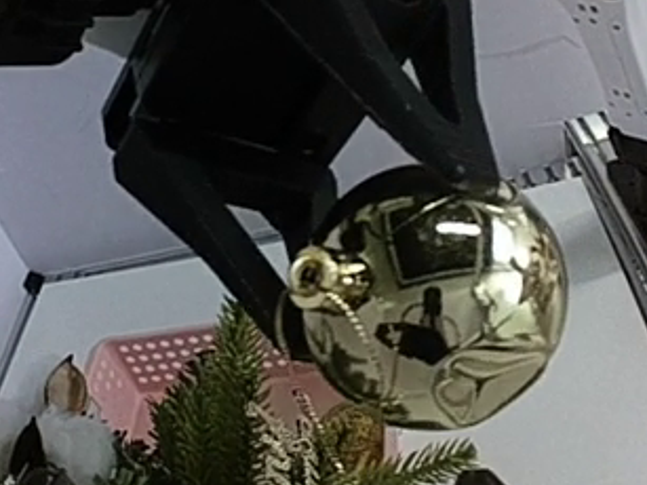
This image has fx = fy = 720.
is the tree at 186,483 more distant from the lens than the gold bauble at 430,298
Yes
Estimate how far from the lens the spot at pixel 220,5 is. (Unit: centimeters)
17.0cm
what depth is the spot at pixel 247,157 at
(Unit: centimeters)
20.3cm
